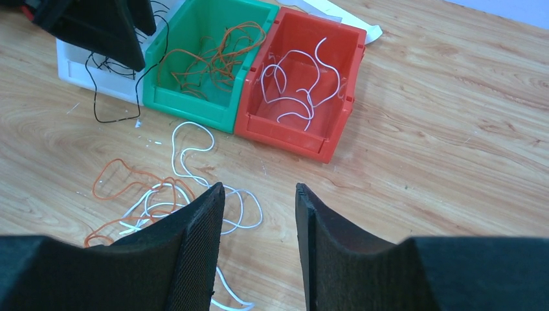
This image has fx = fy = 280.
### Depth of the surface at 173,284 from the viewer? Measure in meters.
Estimated at 0.066 meters.

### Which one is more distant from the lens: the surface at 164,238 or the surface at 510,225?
The surface at 510,225, it's more distant.

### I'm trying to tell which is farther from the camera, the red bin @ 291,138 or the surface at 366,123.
The surface at 366,123 is more distant.

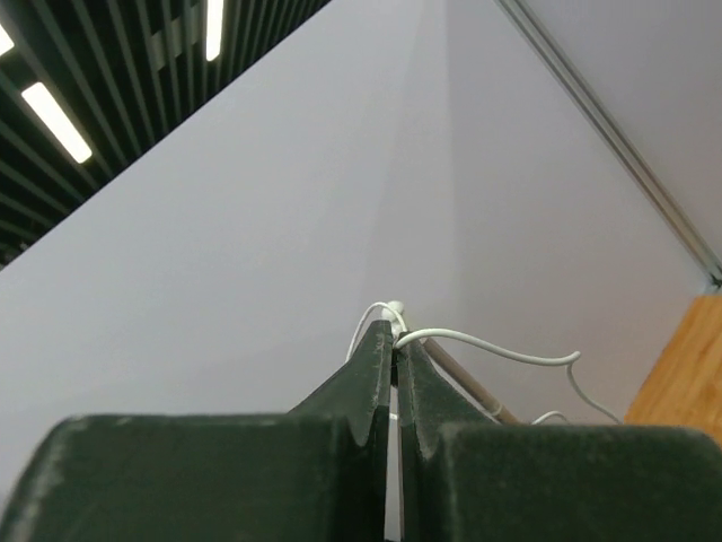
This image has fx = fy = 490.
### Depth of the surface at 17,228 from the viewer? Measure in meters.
Estimated at 3.204 meters.

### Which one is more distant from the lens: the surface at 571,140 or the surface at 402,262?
The surface at 571,140, it's more distant.

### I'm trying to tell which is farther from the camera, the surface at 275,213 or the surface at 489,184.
The surface at 489,184 is more distant.

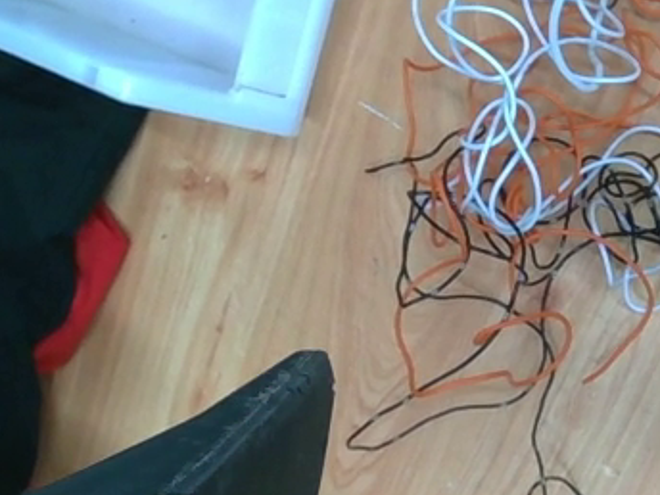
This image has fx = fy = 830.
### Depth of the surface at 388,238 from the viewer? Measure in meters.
Estimated at 0.361 meters.

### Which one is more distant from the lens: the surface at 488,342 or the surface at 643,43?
The surface at 488,342, it's more distant.

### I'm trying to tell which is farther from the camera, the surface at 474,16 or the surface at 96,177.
The surface at 96,177 is more distant.

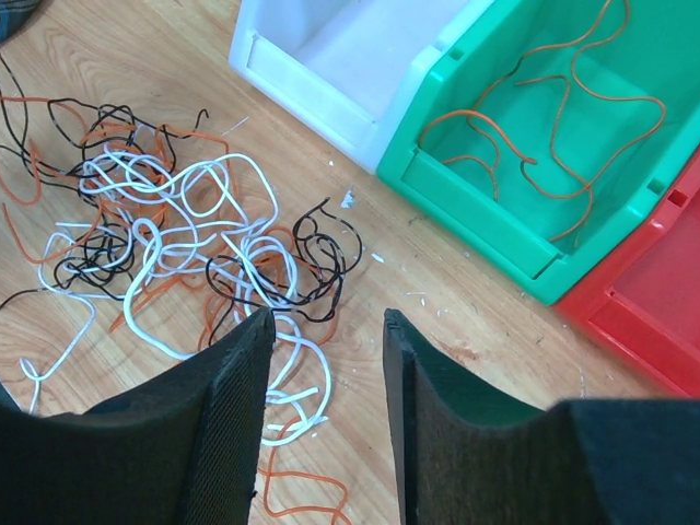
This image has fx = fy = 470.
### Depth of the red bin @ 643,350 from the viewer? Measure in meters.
Estimated at 0.232 meters.

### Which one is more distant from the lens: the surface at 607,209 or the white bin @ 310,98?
The white bin @ 310,98, it's more distant.

